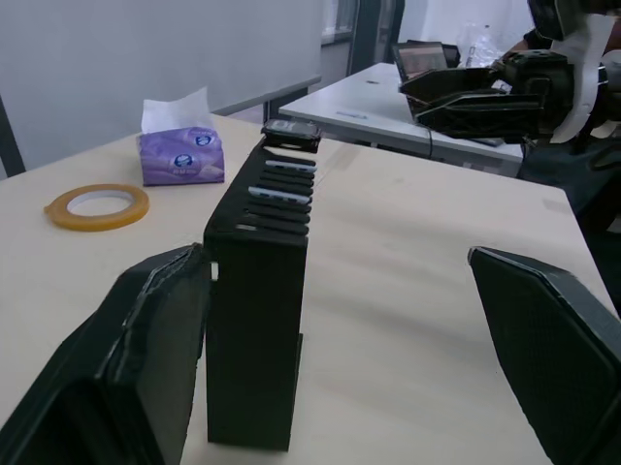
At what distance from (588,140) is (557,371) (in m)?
0.295

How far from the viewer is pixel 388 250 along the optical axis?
1.521 ft

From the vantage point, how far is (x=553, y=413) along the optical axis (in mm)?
67

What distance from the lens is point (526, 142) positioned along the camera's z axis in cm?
28.5

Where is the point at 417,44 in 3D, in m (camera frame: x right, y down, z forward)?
(0.344, -0.581, 1.179)

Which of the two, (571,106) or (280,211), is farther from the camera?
(571,106)

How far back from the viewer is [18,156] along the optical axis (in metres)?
0.665

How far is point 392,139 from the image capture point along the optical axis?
102.1cm

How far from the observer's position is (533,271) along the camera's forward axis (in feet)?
0.246

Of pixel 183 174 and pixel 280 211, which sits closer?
pixel 280 211

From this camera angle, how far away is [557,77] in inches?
10.43

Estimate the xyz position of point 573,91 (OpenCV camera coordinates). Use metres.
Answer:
(0.190, -0.098, 0.266)

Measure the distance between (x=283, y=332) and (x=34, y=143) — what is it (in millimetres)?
729

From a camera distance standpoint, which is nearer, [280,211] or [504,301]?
[504,301]

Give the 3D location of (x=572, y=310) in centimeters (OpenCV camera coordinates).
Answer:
(4.6, 1.4, 6.5)

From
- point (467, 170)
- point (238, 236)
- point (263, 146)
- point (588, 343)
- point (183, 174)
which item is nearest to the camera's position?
point (588, 343)

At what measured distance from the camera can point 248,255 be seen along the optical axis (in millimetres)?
166

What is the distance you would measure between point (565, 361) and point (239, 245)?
12.5 cm

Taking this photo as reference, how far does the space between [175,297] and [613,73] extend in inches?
13.38

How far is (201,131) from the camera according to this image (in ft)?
1.865

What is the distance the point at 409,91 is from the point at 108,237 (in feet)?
1.199

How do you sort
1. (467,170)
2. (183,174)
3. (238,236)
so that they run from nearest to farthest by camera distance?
(238,236)
(183,174)
(467,170)

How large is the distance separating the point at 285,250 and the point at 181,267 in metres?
0.086
